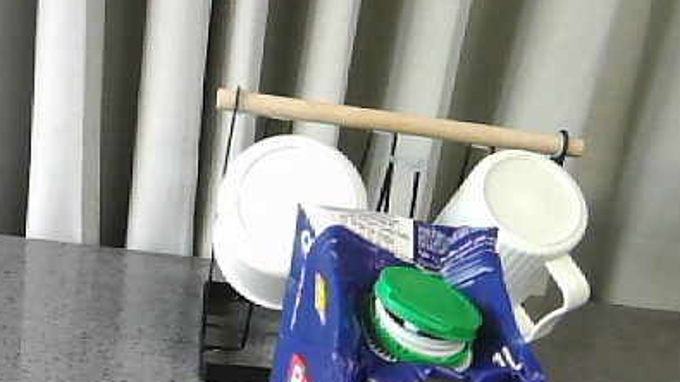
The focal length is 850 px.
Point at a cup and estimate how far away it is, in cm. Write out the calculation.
Pixel: (517, 193)
Edges: (478, 165), (583, 302)
Size in the image = √((583 - 478)² + (302 - 165)²) = 173 px
True size ≈ 9.9 cm
Distance = focal length × true size / size in the image = 850 × 9.9 / 173 = 48.6 cm
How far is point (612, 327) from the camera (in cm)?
71.8
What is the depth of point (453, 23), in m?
0.658
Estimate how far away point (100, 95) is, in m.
0.677
